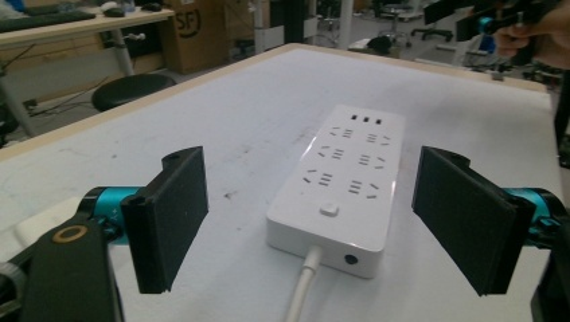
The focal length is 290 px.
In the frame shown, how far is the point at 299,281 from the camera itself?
0.19 m

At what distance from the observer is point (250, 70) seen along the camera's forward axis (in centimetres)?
57.5

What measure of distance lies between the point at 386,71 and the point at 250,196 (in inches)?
16.89

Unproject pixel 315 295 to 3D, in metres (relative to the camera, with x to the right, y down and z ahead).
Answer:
(0.020, 0.090, 0.194)

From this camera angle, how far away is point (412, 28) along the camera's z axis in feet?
10.37

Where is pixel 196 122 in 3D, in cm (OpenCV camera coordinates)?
(-12.0, -5.2, 39.6)

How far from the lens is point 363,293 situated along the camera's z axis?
7.69 inches

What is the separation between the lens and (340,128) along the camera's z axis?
32.1 cm

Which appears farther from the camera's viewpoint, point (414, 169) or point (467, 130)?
point (467, 130)

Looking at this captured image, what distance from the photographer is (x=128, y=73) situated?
5.670ft

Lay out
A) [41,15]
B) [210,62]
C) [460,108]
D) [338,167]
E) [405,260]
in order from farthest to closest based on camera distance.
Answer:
[210,62] → [41,15] → [460,108] → [338,167] → [405,260]

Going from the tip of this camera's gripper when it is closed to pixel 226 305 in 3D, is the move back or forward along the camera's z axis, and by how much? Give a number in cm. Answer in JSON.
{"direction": "forward", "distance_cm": 7.6}

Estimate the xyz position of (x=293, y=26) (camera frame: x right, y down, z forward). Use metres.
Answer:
(0.043, -0.693, 1.492)

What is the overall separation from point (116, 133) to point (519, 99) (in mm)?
602

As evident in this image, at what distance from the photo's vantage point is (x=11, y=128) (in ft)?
5.38

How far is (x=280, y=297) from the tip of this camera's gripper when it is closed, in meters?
0.12

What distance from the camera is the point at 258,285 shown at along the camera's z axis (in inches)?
7.92

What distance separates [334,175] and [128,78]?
123.3 cm

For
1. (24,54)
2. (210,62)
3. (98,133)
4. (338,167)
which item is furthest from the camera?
(210,62)

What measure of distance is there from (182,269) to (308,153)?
0.15 meters

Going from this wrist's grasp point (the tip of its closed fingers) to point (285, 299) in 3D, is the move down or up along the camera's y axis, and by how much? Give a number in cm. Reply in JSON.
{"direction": "down", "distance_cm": 8.5}

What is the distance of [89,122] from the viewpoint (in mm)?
398

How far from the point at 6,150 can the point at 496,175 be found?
55.1cm

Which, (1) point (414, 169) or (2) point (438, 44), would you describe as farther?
(2) point (438, 44)

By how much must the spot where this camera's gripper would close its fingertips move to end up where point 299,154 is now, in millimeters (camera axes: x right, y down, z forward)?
(6, -14, 217)

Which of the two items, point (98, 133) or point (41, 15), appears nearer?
point (98, 133)

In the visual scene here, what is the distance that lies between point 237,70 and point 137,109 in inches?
8.49
